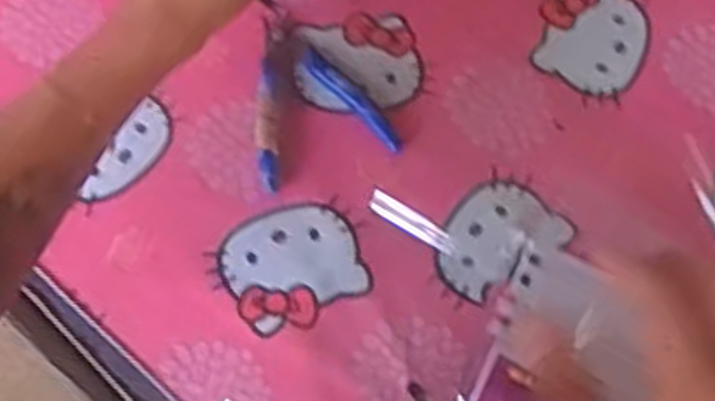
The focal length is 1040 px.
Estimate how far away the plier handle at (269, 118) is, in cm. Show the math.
Edge pixels: (279, 22), (264, 187)
Physical size ≈ 10.2 cm
Apparent size = √((279 - 264)² + (187 - 22)²) = 166 px
Distance = focal length × physical size / apparent size = 1040 × 10.2 / 166 = 63.9 cm
